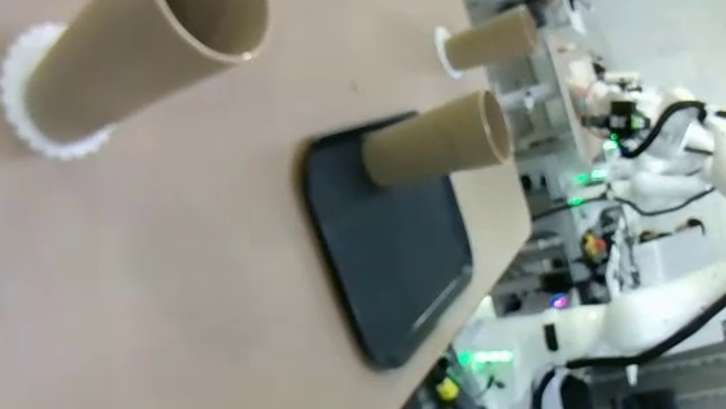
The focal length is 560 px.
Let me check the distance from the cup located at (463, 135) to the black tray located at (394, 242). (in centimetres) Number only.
16.2

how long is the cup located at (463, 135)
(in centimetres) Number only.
16.6

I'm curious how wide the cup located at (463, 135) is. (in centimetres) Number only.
7.2

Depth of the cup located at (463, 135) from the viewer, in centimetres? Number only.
56.6

